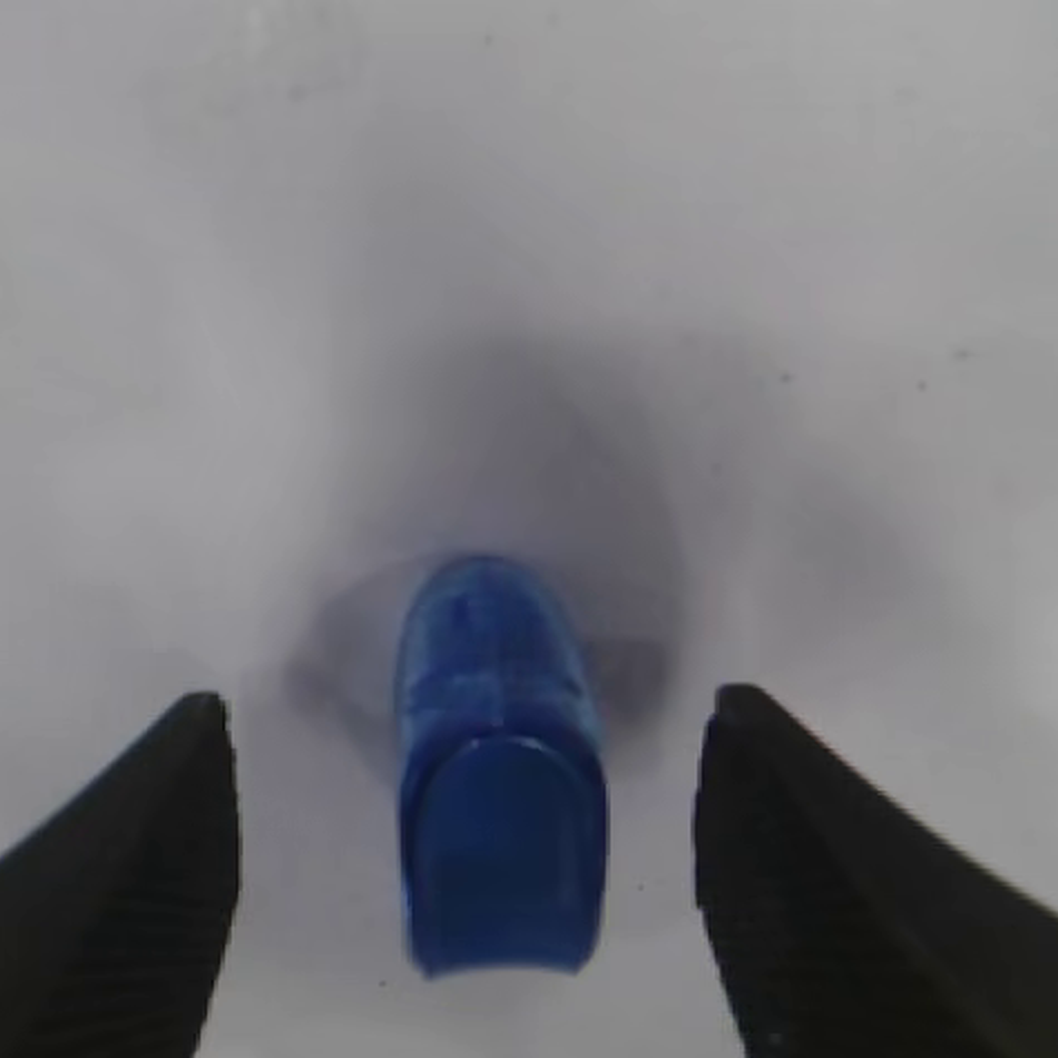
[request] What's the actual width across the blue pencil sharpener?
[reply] 1.8 cm
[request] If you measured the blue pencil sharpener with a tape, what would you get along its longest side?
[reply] 4.2 cm
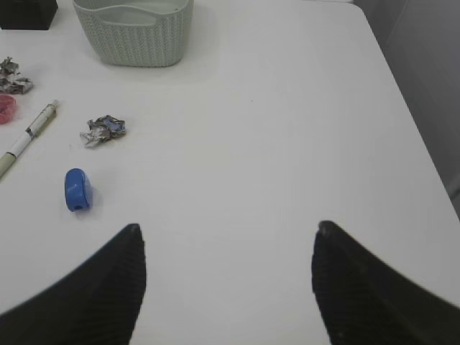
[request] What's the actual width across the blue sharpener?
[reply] 2.8 cm
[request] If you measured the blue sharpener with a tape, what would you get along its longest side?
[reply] 4.3 cm
